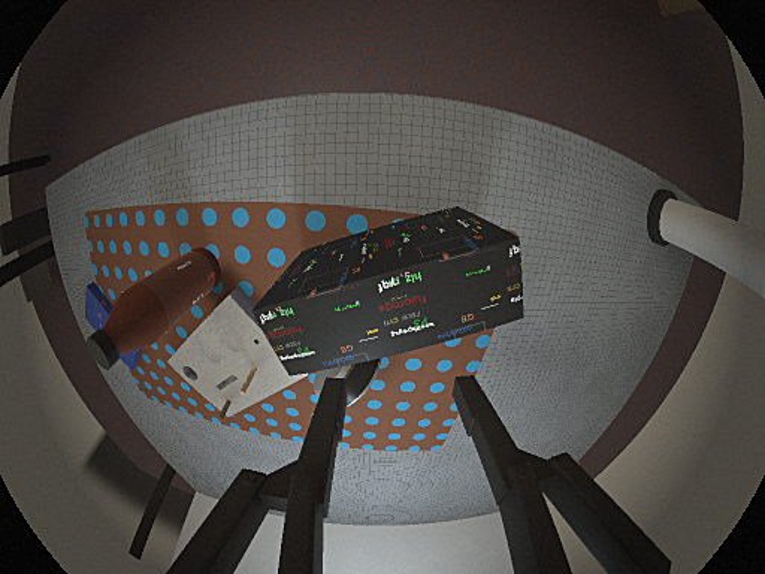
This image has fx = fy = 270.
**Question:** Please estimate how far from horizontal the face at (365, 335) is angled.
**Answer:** Around 0°.

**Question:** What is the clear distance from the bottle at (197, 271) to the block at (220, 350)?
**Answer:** Around 1.9 centimeters.

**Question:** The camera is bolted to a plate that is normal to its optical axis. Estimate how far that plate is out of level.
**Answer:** Around 25°.

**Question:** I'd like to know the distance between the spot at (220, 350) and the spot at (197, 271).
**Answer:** Around 11.7 centimeters.

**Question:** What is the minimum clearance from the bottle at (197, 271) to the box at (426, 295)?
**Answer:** Around 10.8 centimeters.

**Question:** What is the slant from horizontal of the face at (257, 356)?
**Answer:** Around 0°.

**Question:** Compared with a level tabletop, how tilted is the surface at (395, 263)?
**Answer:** Around 89°.

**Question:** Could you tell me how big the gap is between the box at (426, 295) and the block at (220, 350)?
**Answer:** Around 7.5 centimeters.

